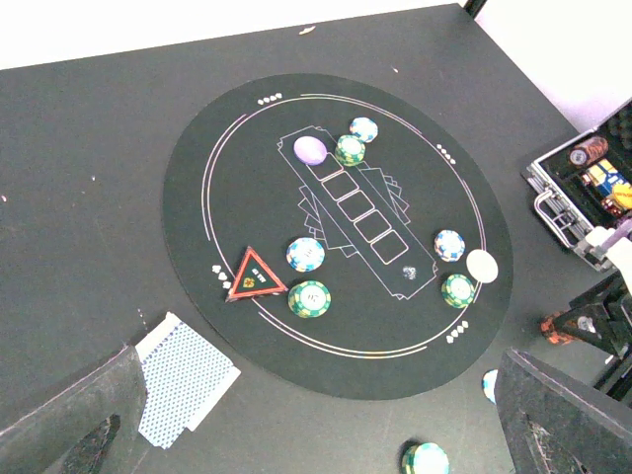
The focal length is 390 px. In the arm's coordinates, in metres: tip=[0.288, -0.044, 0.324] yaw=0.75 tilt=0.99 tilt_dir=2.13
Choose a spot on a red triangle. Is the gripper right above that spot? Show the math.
Red triangle: pixel (256, 276)
Where the gripper would land: (227, 434)
Gap right in the image ≈ 0.011 m
Gap up in the image ≈ 0.157 m
Image right, in the arm's axes = (cos(yaw), sin(yaw)) = (cos(0.75), sin(0.75)) = (0.732, 0.682)
Image up, in the arm's axes = (-sin(yaw), cos(yaw)) = (-0.682, 0.732)
Move = gap right × image right + gap up × image up = 0.011 × (0.732, 0.682) + 0.157 × (-0.682, 0.732) = (-0.099, 0.122) m
New position = tip + move = (0.288, -0.044) + (-0.099, 0.122) = (0.189, 0.078) m
Length of the move = √((-0.099)² + 0.122²) = 0.157 m
Lined up (within 0.02 m)? 0.157 ≥ 0.02, so no
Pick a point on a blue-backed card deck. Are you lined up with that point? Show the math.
Blue-backed card deck: pixel (183, 380)
Where the gripper would land: (227, 434)
Gap right in the image ≈ -0.046 m
Gap up in the image ≈ 0.040 m
Image right, in the arm's axes = (cos(yaw), sin(yaw)) = (cos(0.75), sin(0.75)) = (0.732, 0.682)
Image up, in the arm's axes = (-sin(yaw), cos(yaw)) = (-0.682, 0.732)
Move = gap right × image right + gap up × image up = -0.046 × (0.732, 0.682) + 0.040 × (-0.682, 0.732) = (-0.061, -0.002) m
New position = tip + move = (0.288, -0.044) + (-0.061, -0.002) = (0.227, -0.046) m
Length of the move = √((-0.061)² + (-0.002)²) = 0.061 m
Lined up (within 0.02 m)? 0.061 ≥ 0.02, so no
